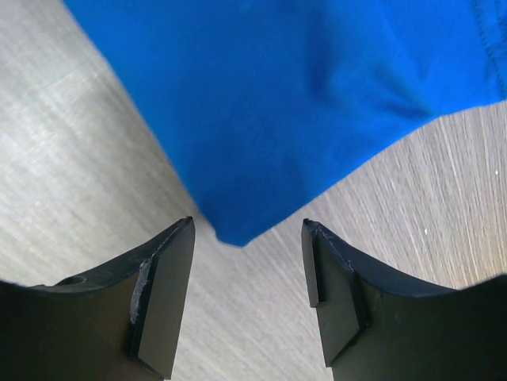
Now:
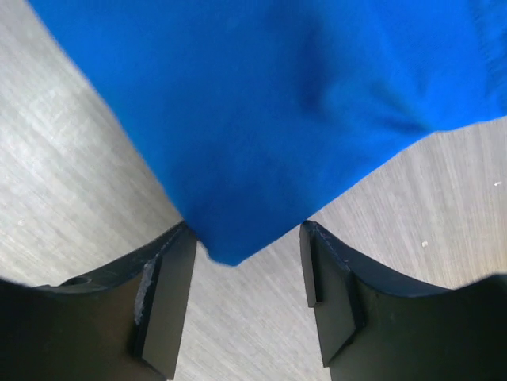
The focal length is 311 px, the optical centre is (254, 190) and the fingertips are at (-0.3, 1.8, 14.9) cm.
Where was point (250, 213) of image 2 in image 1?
[258, 196]
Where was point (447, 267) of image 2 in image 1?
[449, 255]
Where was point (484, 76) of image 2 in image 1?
[485, 65]
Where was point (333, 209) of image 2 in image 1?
[337, 193]
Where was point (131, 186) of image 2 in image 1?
[144, 169]
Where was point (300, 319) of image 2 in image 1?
[305, 305]
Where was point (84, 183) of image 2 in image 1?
[99, 165]
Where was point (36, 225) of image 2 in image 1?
[52, 206]
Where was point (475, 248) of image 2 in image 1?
[476, 236]
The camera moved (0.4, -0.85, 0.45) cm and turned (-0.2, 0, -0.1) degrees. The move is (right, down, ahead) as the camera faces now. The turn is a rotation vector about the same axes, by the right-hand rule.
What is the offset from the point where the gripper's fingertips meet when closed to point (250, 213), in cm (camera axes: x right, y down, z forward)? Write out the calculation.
Match in image 1: (258, 196)
Lens distortion: small
With the camera's turn undone = (258, 196) rotated by (0.2, 0, 0.1) degrees = (258, 195)
Disparity in y = 195 - 213 = -18 px
Pixels from centre = 195 - 190 = 5 px
Depth = (focal length · move down - pixels from centre · move ahead) / disparity = (311 · (-0.85) - 5 · 0.45) / (-18) = (-264.35 - 2.25) / (-18) = -266.6 / (-18) = 14.8 cm
Right of the camera = (x - centre x) · depth / focal length = (250 - 254) · 14.8 / 311 = -0.2 cm
Down from the camera = (y - centre y) · depth / focal length = (213 - 190) · 14.8 / 311 = 1.1 cm
From the fingertips = (right, down, depth) - fingertips = (-0.2, 1.1, 14.8) - (-0.3, 1.8, 14.9) = (0.1, -0.7, -0.1) cm
Would closing now pinch that exact spot? yes
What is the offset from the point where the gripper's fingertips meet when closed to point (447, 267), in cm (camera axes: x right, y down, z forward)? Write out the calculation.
Match in image 1: (449, 255)
Lens distortion: small
With the camera's turn undone = (449, 255) rotated by (0.2, 0, 0.1) degrees = (449, 254)
Disparity in y = 254 - 267 = -13 px
Pixels from centre = 254 - 190 = 64 px
Depth = (focal length · move down - pixels from centre · move ahead) / disparity = (311 · (-0.85) - 64 · 0.45) / (-13) = (-264.35 - 28.8) / (-13) = -293.15 / (-13) = 22.5 cm
Right of the camera ≈ 14.1 cm
Down from the camera ≈ 5.7 cm
From the fingertips = (right, down, depth) - fingertips = (14.1, 5.7, 22.5) - (-0.3, 1.8, 14.9) = (14.4, 3.9, 7.6) cm
Would closing now pinch that exact spot? no
